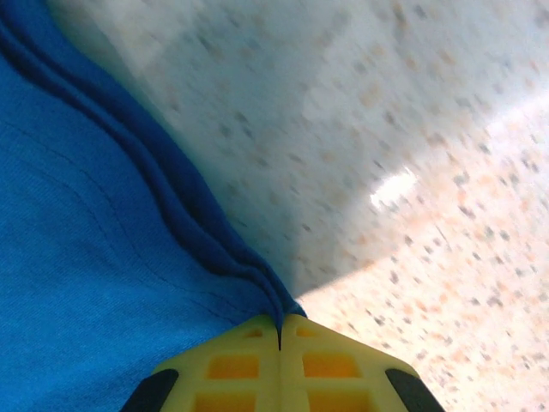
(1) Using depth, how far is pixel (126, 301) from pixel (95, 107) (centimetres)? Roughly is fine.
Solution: 5 centimetres
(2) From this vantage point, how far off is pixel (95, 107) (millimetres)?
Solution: 74 millimetres
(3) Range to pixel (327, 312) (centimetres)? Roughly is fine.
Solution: 11 centimetres
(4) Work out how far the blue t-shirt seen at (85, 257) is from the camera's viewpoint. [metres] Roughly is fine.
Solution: 0.09 metres
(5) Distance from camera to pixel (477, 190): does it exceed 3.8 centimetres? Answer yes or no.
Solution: Yes
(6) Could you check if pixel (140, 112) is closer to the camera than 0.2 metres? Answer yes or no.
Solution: Yes
